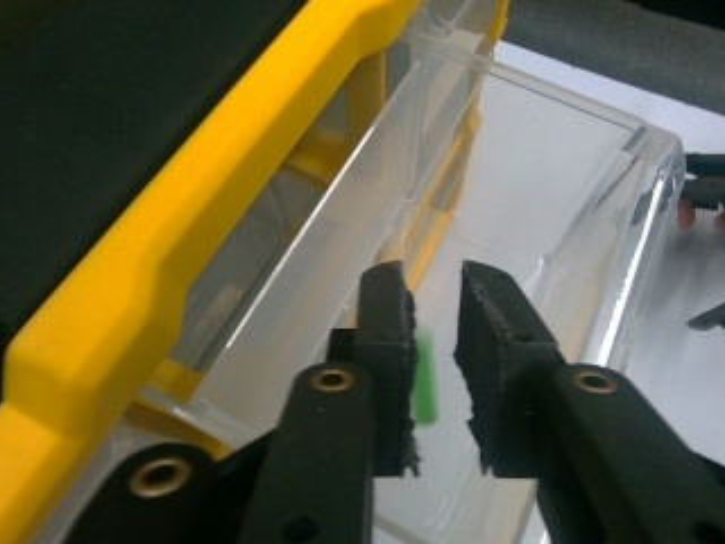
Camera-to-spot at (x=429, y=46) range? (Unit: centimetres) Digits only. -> 14.4
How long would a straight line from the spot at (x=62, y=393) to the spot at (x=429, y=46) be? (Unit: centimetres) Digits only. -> 12.6
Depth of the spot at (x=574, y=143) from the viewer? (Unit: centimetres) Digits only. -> 15.4
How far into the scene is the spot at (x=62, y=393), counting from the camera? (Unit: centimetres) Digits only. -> 8.2
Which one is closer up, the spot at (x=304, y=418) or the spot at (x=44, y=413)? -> spot at (x=304, y=418)
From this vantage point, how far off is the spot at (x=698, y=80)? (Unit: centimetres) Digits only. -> 130.9
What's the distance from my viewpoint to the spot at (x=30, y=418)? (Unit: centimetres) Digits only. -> 8.5
